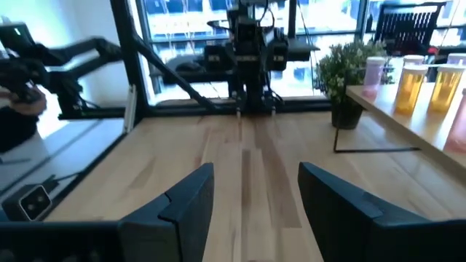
To reach the white round cap near x=374, y=60, the hand has to go right.
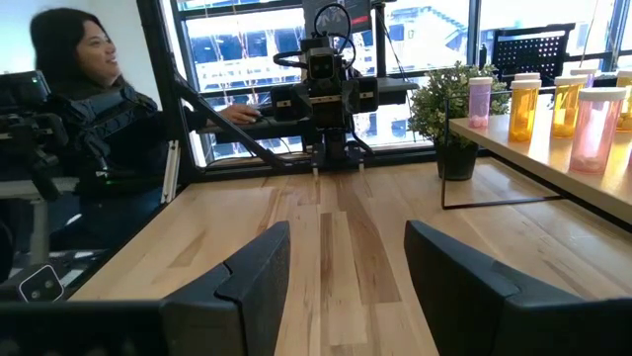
To reach the white round cap near x=593, y=94, the hand has to go right.
